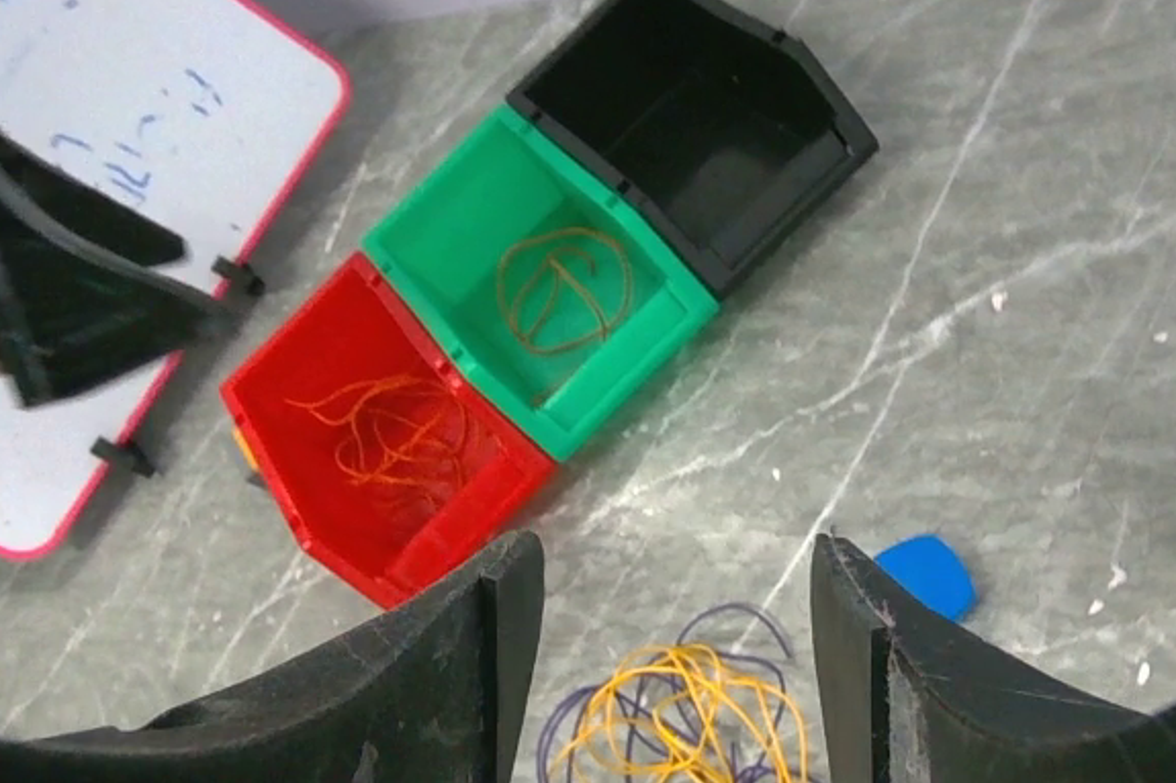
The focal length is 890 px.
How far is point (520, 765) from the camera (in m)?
0.449
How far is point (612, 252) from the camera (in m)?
0.547
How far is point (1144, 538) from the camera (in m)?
0.380
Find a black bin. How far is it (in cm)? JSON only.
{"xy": [677, 95], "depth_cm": 57.7}
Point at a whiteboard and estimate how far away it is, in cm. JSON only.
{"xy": [142, 78], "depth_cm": 60.6}
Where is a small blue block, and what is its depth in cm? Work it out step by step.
Location: (919, 561)
Edge pixels: (901, 544), (972, 608)
Size in the image = sqrt((972 - 901)^2 + (608 - 544)^2) = 96 px
Real size: about 4.1 cm
Distance from the camera = focal length * real size / size in the image = 890 * 4.1 / 96 = 38.0 cm
